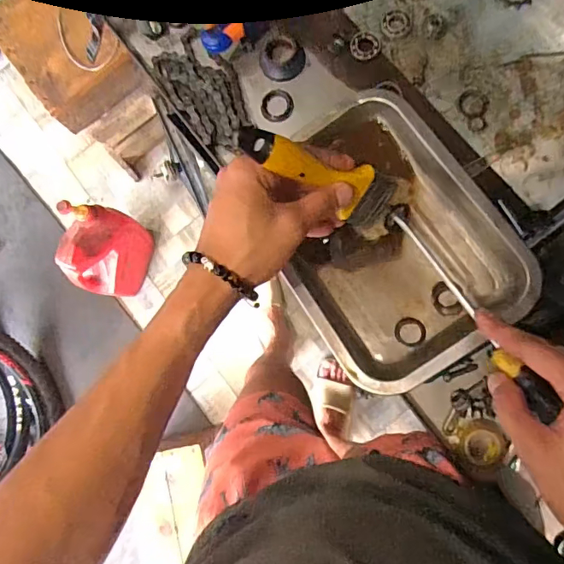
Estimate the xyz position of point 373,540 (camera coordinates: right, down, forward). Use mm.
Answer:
(60, 170, 316)

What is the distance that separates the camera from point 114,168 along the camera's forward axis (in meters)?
1.459

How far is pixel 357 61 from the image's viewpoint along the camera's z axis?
0.493 metres

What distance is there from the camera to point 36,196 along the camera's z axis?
58.76 inches

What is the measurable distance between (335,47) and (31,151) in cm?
132.3

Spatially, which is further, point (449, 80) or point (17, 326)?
point (17, 326)

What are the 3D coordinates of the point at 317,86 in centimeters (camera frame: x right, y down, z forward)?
(3.7, -20.4, 50.3)

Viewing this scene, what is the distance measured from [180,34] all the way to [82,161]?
1.084 metres

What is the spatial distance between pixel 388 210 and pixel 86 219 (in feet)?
3.049

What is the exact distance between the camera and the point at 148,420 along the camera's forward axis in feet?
1.048

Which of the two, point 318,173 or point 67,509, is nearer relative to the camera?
point 67,509

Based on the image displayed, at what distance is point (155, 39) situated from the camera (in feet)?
1.740

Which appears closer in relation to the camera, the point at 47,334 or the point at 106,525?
the point at 106,525

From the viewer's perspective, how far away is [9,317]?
154.6cm

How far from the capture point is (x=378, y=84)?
0.480 m

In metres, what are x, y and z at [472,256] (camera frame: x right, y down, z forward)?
(0.180, -0.024, 0.455)

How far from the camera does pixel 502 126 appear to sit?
47.9 cm

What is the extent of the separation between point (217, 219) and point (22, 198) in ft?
4.549

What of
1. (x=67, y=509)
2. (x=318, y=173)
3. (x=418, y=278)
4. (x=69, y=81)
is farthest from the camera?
(x=69, y=81)

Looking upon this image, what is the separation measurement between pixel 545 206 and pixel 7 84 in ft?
5.446

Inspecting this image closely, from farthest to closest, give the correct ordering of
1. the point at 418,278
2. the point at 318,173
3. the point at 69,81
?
the point at 69,81 → the point at 418,278 → the point at 318,173

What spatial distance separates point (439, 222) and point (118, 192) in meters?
1.218

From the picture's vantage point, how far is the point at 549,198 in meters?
0.473
